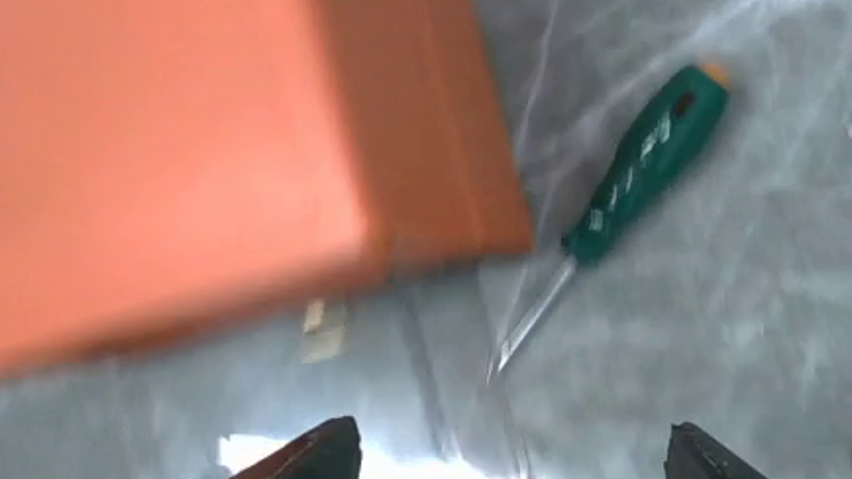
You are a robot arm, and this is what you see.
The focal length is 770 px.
Splitting the image down the middle and listing items per half, on which half's list, right or left, does the orange box @ x=195, y=101 not appear? Answer in JSON.
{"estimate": "right"}
If the robot grabbed at the view's centre and missed the orange box @ x=195, y=101, on which side of the orange box @ x=195, y=101 did that attempt land, left or right? Answer in JSON.
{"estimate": "right"}
Which way should the stubby green-handled screwdriver @ x=674, y=126 slide to get farther from the centre of the photo, left or right? Answer in JSON.
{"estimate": "right"}
